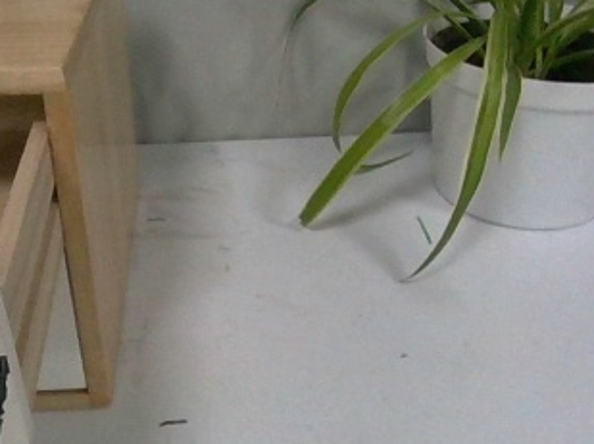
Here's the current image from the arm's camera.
the point at (396, 427) camera range ... 44cm
the point at (158, 291) camera range ... 54cm
the point at (150, 145) camera range ... 72cm
the point at (12, 233) camera range ... 27cm
the point at (345, 327) camera range ... 51cm
the point at (58, 302) camera range ... 39cm
the point at (493, 231) z-depth ... 61cm
